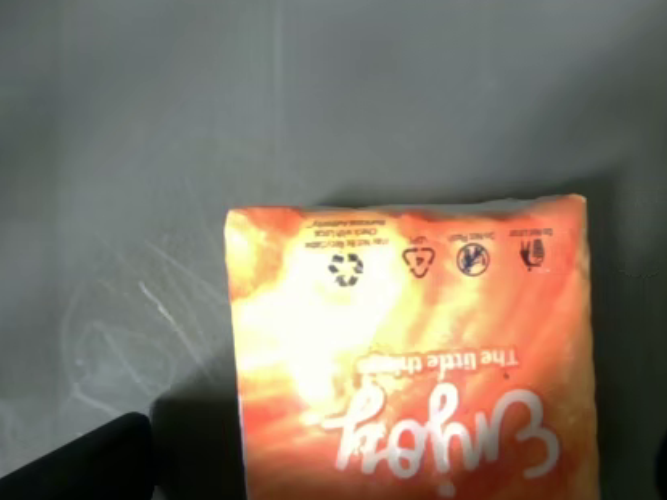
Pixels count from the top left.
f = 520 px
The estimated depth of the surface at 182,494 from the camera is 4.0 inches.
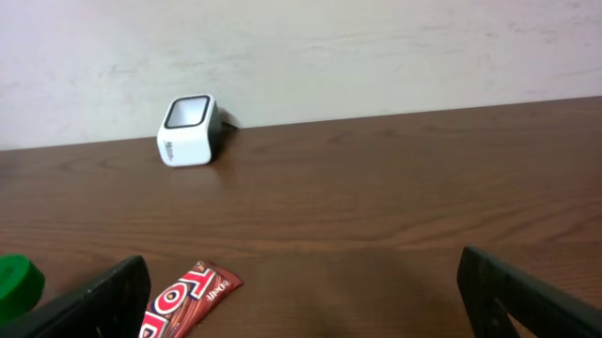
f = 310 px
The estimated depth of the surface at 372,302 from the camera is 10.3 inches.
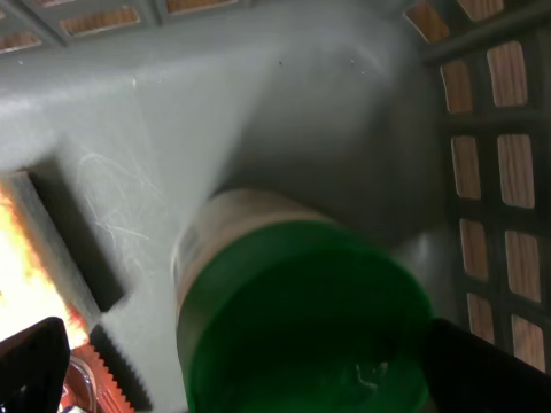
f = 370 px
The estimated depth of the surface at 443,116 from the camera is 6.3 inches.
